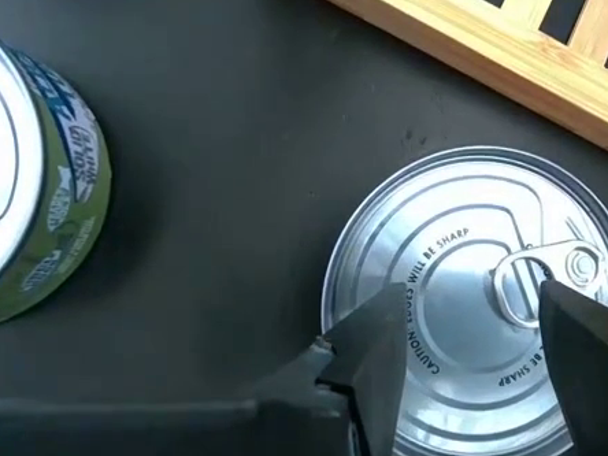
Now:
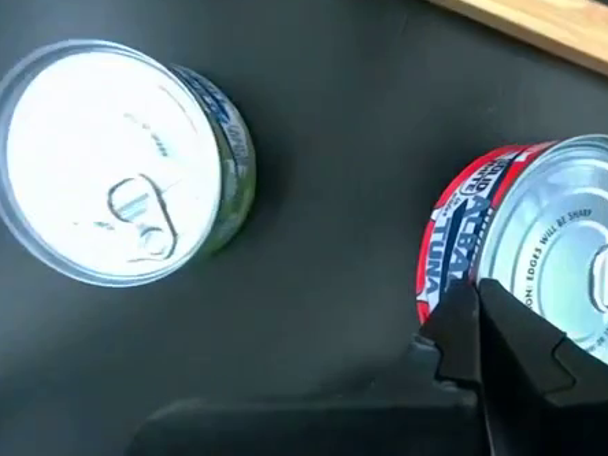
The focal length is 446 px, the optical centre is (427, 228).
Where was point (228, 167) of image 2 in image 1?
[57, 178]
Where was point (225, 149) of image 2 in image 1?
[57, 152]
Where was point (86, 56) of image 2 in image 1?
out of view
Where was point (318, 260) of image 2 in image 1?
[188, 330]
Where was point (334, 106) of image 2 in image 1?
[235, 125]
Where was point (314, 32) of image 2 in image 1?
[217, 35]
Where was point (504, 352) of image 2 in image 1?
on the gripper
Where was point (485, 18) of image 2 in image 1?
[428, 41]
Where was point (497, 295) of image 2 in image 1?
on the gripper
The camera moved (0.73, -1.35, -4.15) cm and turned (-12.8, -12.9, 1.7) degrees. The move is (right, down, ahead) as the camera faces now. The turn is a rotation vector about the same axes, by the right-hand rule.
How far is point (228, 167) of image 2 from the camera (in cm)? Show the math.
In image 1: (57, 178)
Lens distortion: small
With the camera's turn undone = (57, 178) rotated by (12.8, 12.9, -1.7) degrees = (188, 96)
Parallax in y = 96 - 167 = -71 px
Pixels from centre = 96 - 228 = -132 px
Depth = (focal length · move down - pixels from centre · move ahead) / parallax = (446 · (-1.35) - (-132) · (-4.15)) / (-71) = (-602.1 - 547.8) / (-71) = -1149.9 / (-71) = 16.2 cm
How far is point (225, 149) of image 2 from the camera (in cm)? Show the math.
In image 1: (57, 152)
Lens distortion: small
With the camera's turn undone = (57, 152) rotated by (12.8, 12.9, -1.7) degrees = (184, 72)
Parallax in y = 72 - 149 = -77 px
Pixels from centre = 72 - 228 = -156 px
Depth = (focal length · move down - pixels from centre · move ahead) / parallax = (446 · (-1.35) - (-156) · (-4.15)) / (-77) = (-602.1 - 647.4) / (-77) = -1249.5 / (-77) = 16.2 cm
